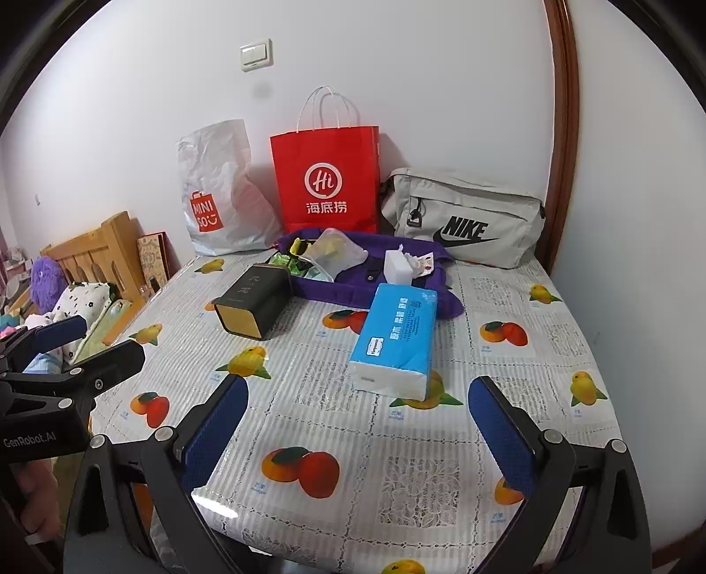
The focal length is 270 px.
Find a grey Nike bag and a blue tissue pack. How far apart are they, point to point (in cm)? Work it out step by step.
Grey Nike bag: pixel (484, 222), depth ≈ 50.7 cm
Blue tissue pack: pixel (391, 359), depth ≈ 29.0 cm
Gap in the image plane ≈ 31.9 cm
Depth gap = 50.7 - 29.0 = 21.7 cm
Straight-line distance = √(gap in the image plane² + depth gap²) = √(31.9² + 21.7²) = 38.6 cm
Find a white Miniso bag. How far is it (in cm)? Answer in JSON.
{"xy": [229, 216], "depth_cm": 54.5}
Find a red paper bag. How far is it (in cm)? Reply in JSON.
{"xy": [327, 170], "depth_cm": 54.5}
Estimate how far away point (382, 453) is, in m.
0.254
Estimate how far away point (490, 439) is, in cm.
8.7
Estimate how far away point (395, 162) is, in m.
0.628
